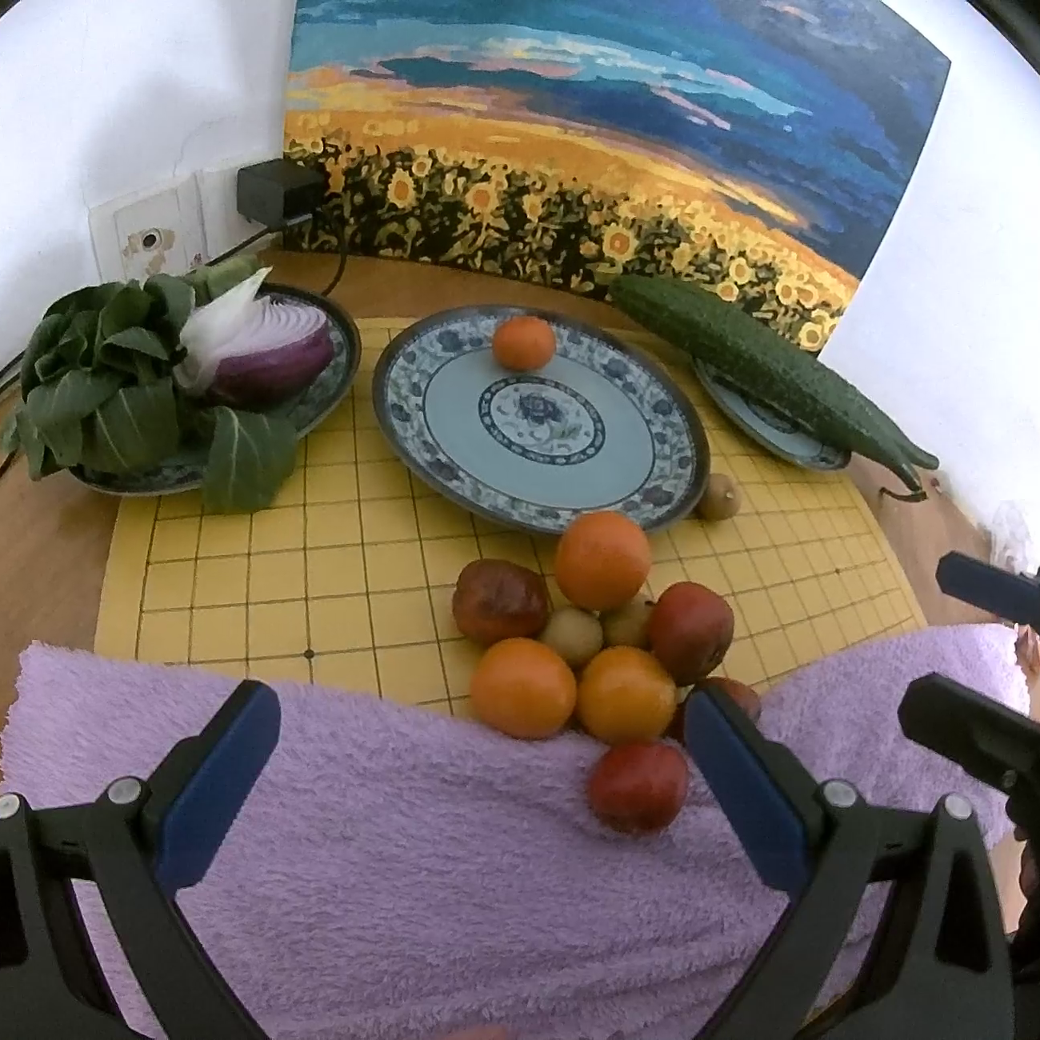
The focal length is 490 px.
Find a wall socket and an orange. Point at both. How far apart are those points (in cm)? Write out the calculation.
Wall socket: at (146, 233), depth ≈ 23.9 cm
Orange: at (520, 687), depth ≈ 14.7 cm
Difference across the image ≈ 37.0 cm
Depth difference = 23.9 - 14.7 = 9.2 cm
Distance = √(difference across the image² + depth difference²) = √(37.0² + 9.2²) = 38.1 cm
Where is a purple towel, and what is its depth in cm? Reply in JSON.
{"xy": [413, 875], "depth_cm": 12.5}
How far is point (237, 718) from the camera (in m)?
0.09
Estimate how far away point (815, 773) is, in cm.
15.4
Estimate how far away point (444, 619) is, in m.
0.18
